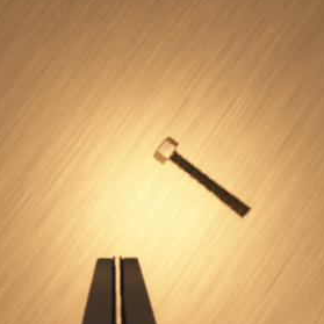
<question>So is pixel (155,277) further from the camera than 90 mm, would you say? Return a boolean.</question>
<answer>true</answer>
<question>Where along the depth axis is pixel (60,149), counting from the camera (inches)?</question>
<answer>8.8</answer>
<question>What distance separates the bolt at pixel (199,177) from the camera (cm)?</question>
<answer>21.9</answer>
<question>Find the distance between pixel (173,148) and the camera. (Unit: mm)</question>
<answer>216</answer>
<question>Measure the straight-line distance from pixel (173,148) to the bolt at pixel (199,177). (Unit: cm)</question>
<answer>1.5</answer>
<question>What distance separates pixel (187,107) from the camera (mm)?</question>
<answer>228</answer>
